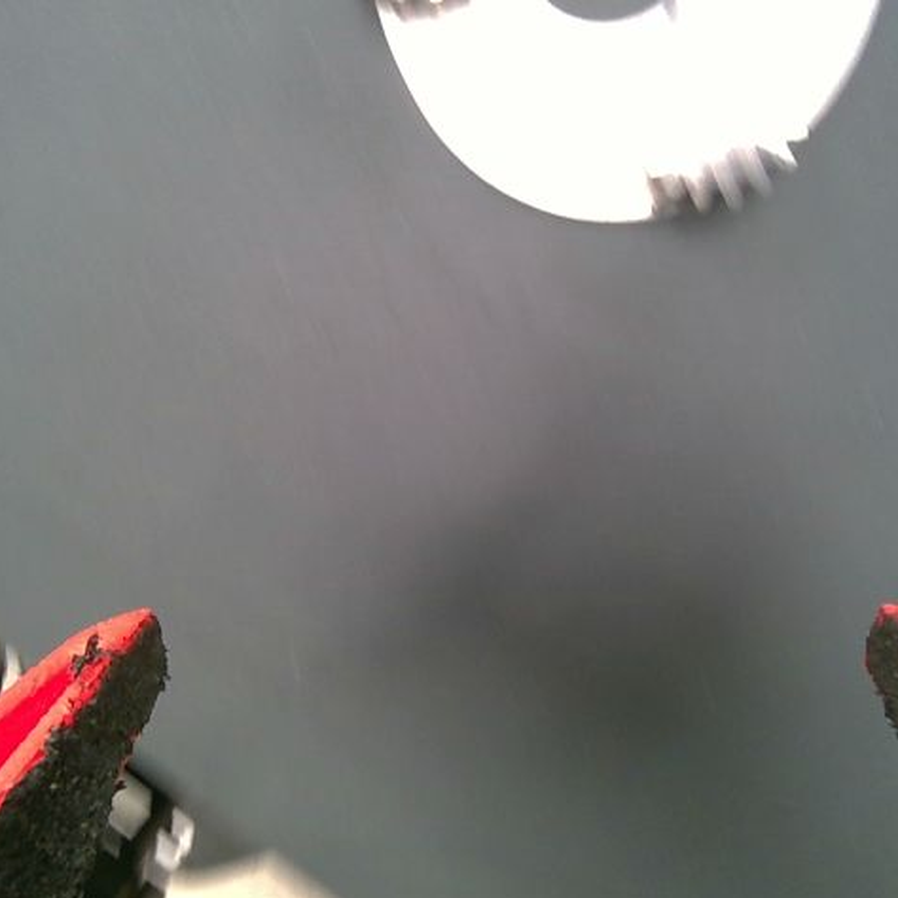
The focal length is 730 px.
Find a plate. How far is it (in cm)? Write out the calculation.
Position in the image: (597, 114)
Edges: (421, 111), (826, 111)
Apparent size = 826 - 421 = 405 px
Real size ≈ 11.4 cm
Depth = focal length · real size / apparent size = 730 · 11.4 / 405 = 20.5 cm
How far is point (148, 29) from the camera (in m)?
0.218
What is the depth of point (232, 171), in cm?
22.6
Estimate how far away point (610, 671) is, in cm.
26.2
